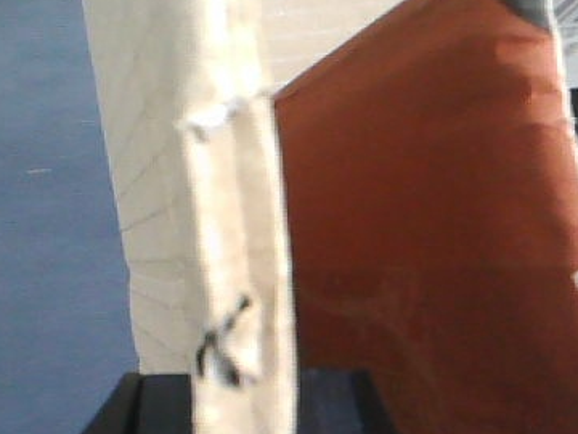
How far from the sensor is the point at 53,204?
22.34 inches

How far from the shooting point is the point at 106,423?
95mm

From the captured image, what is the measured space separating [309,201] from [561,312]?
0.08m

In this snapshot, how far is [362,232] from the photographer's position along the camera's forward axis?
169mm

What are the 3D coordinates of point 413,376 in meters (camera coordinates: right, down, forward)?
(0.024, 0.032, 0.161)

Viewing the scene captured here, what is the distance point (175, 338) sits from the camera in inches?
5.01

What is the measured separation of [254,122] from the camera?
80 millimetres

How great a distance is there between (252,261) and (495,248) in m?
0.06

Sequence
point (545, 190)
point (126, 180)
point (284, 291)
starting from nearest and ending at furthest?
point (284, 291) < point (545, 190) < point (126, 180)

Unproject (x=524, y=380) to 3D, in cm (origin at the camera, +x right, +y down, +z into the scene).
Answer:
(3.7, 2.6, 12.9)

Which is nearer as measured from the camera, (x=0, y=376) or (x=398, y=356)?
(x=398, y=356)

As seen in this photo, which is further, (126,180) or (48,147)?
(48,147)

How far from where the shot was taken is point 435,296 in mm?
146

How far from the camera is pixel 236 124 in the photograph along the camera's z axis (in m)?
0.08

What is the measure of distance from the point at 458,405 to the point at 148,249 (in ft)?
0.21

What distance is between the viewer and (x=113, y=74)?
14.3 cm

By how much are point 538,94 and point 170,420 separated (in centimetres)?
6.8

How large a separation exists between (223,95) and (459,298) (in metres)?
0.07

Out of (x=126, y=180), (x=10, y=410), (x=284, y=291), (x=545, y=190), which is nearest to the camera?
(x=284, y=291)

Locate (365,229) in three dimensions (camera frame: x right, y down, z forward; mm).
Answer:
(16, 3, 167)

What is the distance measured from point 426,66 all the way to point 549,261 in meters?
0.04

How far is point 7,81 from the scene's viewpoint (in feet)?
2.02

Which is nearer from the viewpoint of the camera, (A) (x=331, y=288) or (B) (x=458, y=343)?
(B) (x=458, y=343)
